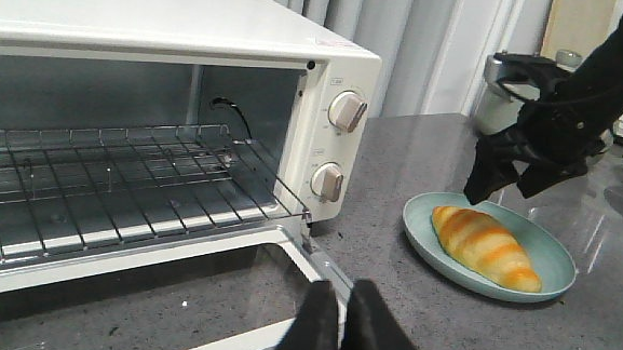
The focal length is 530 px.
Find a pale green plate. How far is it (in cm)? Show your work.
Location: (552, 261)
Opposite edges: (404, 207), (567, 289)
Apparent size = √((567 − 404)² + (289 − 207)²) = 182 px
Real size ≈ 19.7 cm
Depth = focal length × real size / apparent size = 530 × 19.7 / 182 = 57.4 cm
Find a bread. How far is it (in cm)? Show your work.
Location: (472, 237)
Opposite edges: (432, 213), (538, 277)
Apparent size = √((538 − 432)² + (277 − 213)²) = 124 px
Real size ≈ 13.8 cm
Depth = focal length × real size / apparent size = 530 × 13.8 / 124 = 59.0 cm
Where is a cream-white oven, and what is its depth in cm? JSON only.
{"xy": [183, 123], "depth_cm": 62.7}
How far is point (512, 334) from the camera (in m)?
0.50
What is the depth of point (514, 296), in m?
0.53
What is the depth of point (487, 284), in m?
0.53
